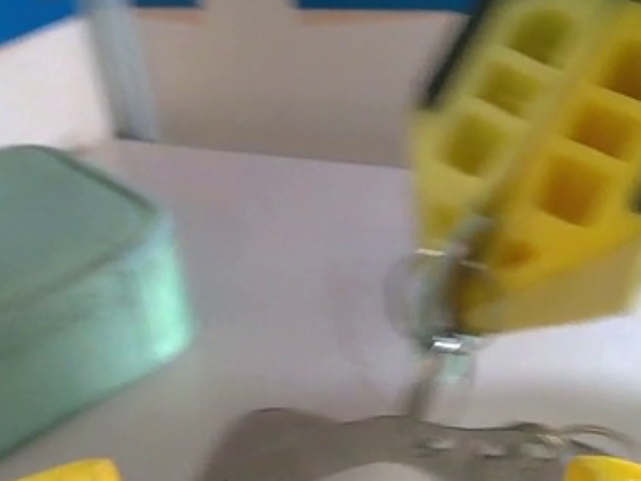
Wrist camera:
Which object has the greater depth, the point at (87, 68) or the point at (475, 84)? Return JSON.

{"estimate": "point at (87, 68)"}

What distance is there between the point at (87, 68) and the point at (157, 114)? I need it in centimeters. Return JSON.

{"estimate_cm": 9.8}

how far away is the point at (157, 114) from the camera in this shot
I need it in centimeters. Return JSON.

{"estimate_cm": 92.4}

